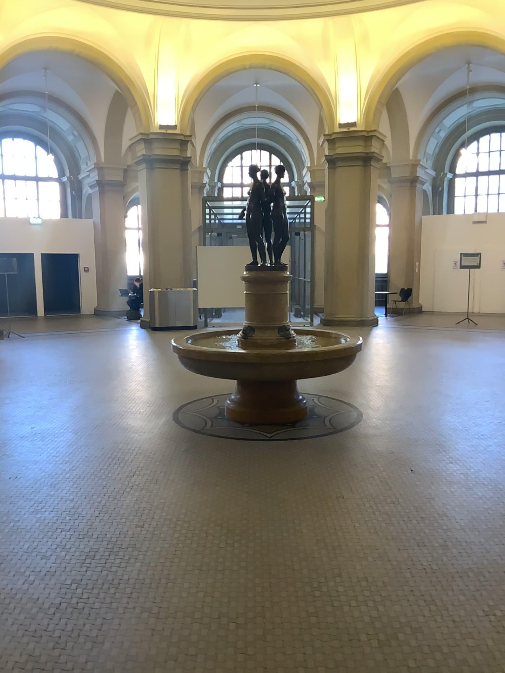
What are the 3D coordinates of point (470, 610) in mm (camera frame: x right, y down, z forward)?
(983, 1259, 2498)

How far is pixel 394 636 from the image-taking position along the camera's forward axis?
2.33 metres

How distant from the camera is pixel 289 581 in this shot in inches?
107

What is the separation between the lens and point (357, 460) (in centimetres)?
439

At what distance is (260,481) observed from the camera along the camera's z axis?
400 centimetres

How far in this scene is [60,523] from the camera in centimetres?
335

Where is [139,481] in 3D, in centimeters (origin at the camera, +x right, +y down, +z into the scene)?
(-80, 109, 399)

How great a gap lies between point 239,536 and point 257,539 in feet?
0.36

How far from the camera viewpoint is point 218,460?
14.5ft

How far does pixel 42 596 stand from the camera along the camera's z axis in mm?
2611

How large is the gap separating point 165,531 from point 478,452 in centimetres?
263

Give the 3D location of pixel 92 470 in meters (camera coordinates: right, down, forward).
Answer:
(-1.20, 1.07, 4.20)

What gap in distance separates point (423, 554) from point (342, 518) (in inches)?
22.5

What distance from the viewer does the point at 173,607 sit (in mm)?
2529

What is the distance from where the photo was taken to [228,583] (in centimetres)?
271
